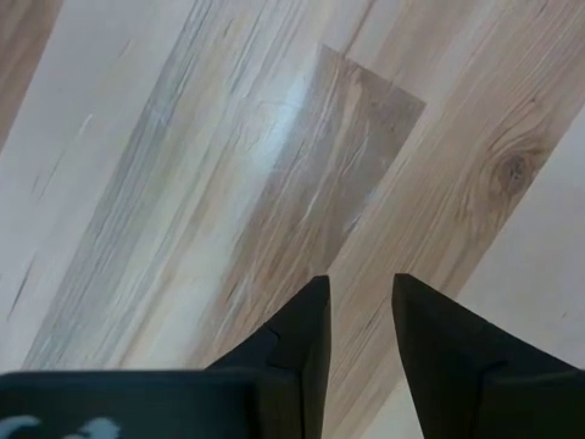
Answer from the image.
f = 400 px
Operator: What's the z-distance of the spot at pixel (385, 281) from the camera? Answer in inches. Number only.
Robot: 5.4
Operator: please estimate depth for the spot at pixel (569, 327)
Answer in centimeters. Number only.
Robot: 12.7
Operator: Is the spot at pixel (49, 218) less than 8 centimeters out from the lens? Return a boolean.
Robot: false
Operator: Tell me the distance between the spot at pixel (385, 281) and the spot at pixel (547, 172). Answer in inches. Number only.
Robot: 2.6
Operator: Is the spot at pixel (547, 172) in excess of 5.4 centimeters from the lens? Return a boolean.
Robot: true
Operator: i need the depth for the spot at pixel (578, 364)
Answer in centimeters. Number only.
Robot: 12.8
